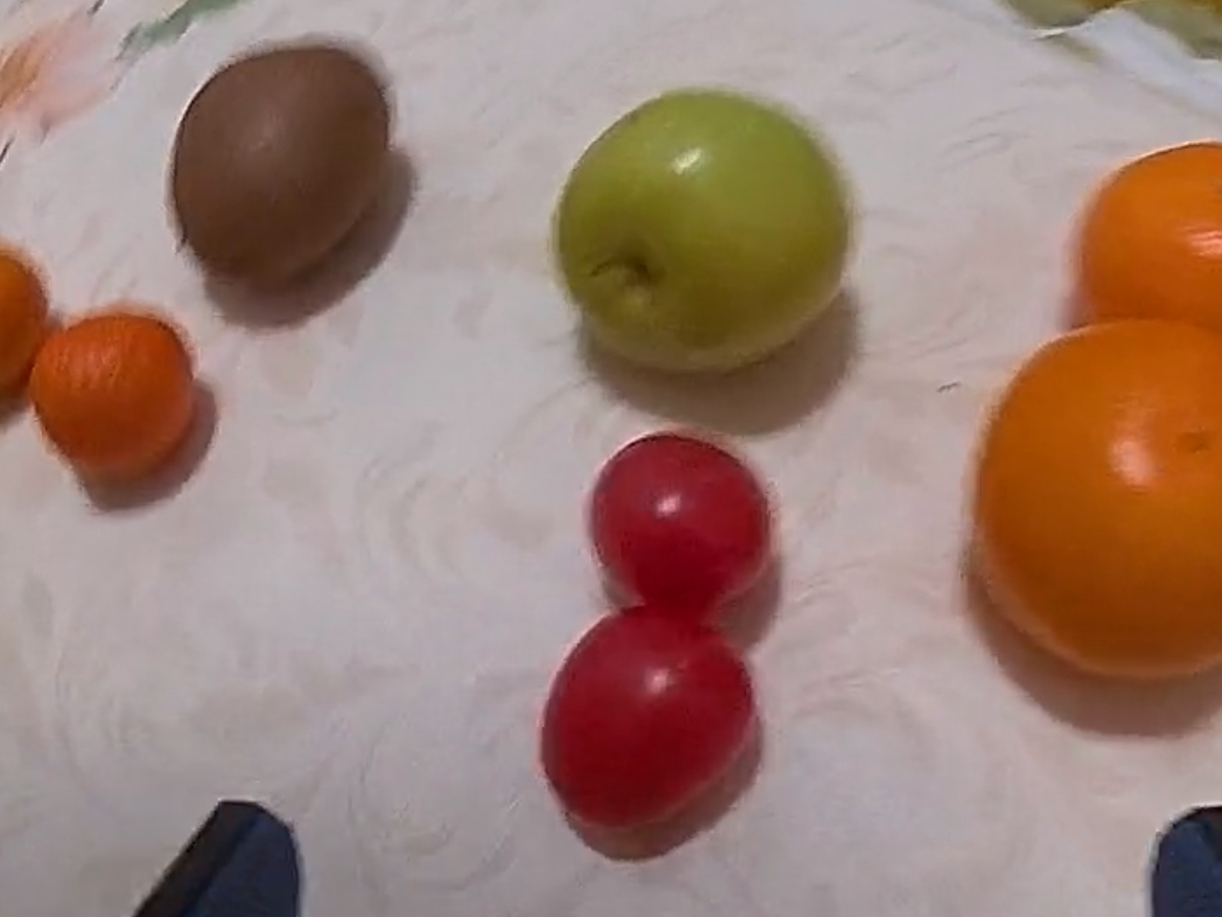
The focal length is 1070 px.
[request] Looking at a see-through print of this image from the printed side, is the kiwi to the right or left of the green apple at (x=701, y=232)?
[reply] Left.
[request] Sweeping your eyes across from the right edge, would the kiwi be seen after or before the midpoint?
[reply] After.
